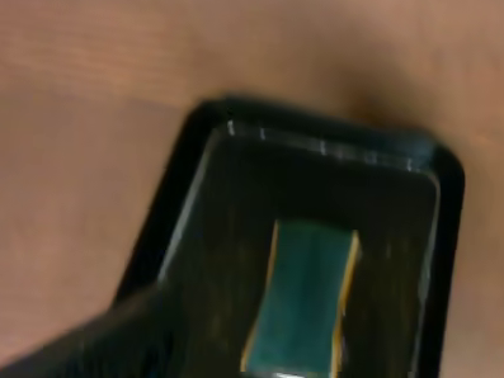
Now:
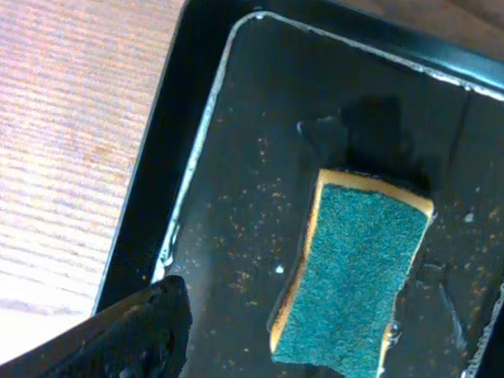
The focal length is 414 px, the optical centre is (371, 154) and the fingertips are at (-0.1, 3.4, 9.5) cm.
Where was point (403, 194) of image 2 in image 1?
[335, 230]
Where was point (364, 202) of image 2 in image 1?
[308, 236]
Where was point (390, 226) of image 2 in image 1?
[328, 251]
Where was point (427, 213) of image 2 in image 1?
[354, 240]
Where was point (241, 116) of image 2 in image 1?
[217, 195]
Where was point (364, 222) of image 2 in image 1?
[309, 250]
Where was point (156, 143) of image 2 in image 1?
[154, 219]
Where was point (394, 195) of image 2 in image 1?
[328, 230]
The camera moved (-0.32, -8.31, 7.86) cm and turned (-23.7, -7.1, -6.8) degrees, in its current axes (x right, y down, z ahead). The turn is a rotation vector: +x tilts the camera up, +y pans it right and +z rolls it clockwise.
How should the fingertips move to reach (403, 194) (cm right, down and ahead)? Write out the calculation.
In image 1: (335, 230)
Lens distortion: small
Corrected for the turn = (335, 230) rotated by (23.7, 7.1, 6.8) degrees = (388, 55)
Parallax in y = 55 - 194 = -139 px
Pixels from centre = 55 - 154 = -99 px
Depth = (focal length × move down - pixels from centre × move ahead) / parallax = (414 × (-8.31) - (-99) × 7.86) / (-139) = (-3440.34 - (-778.14)) / (-139) = -2662.2 / (-139) = 19.2 cm
Right of the camera = (x - centre x) × depth / focal length = (403 - 371) × 19.2 / 414 = 1.5 cm
Down from the camera = (y - centre y) × depth / focal length = (194 - 154) × 19.2 / 414 = 1.9 cm
From the fingertips = (right, down, depth) - fingertips = (1.5, 1.9, 19.2) - (-0.1, 3.4, 9.5) = (1.6, -1.5, 9.7) cm
Between the fingers? no
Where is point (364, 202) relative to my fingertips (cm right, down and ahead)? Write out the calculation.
In image 1: (308, 236)
Lens distortion: small
Corrected for the turn = (308, 236) rotated by (23.7, 7.1, 6.8) degrees = (361, 57)
Parallax in y = 57 - 202 = -145 px
Pixels from centre = 57 - 154 = -97 px
Depth = (focal length × move down - pixels from centre × move ahead) / parallax = (414 × (-8.31) - (-97) × 7.86) / (-145) = (-3440.34 - (-762.42)) / (-145) = -2677.92 / (-145) = 18.5 cm
Right of the camera = (x - centre x) × depth / focal length = (364 - 371) × 18.5 / 414 = -0.3 cm
Down from the camera = (y - centre y) × depth / focal length = (202 - 154) × 18.5 / 414 = 2.1 cm
From the fingertips = (right, down, depth) - fingertips = (-0.3, 2.1, 18.5) - (-0.1, 3.4, 9.5) = (-0.2, -1.3, 9.0) cm
Between the fingers? no
